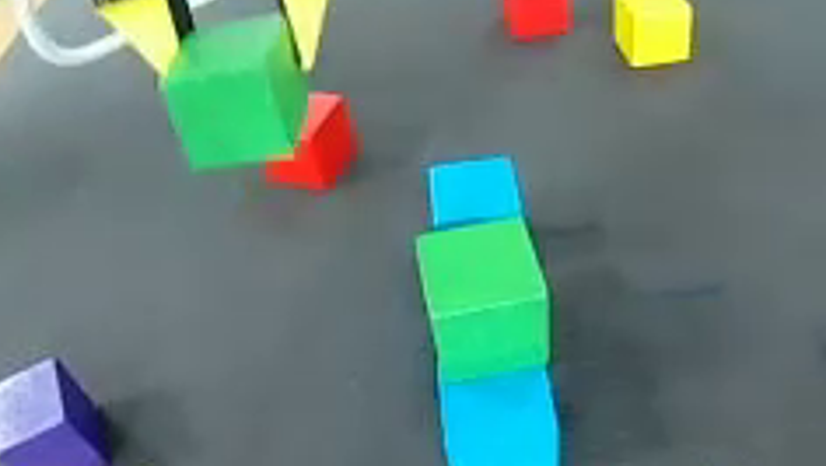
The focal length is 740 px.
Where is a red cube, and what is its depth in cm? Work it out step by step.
Location: (320, 155)
Endpoints: (297, 183), (346, 106)
Span in pixels = √((346 - 297)² + (183 - 106)²) = 91 px
Real span ≈ 3.9 cm
Depth = focal length × real span / span in pixels = 740 × 3.9 / 91 = 31.7 cm
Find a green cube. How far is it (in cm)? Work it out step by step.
Location: (484, 285)
Endpoints: (471, 224), (501, 372)
Span in pixels = √((501 - 471)² + (372 - 224)²) = 151 px
Real span ≈ 4.0 cm
Depth = focal length × real span / span in pixels = 740 × 4.0 / 151 = 19.6 cm
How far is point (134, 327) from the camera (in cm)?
26.7
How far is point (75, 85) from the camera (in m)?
0.417
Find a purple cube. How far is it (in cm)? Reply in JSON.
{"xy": [50, 432], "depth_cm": 20.1}
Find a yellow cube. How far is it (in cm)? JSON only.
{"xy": [649, 12], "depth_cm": 33.3}
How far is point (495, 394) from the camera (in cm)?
19.5
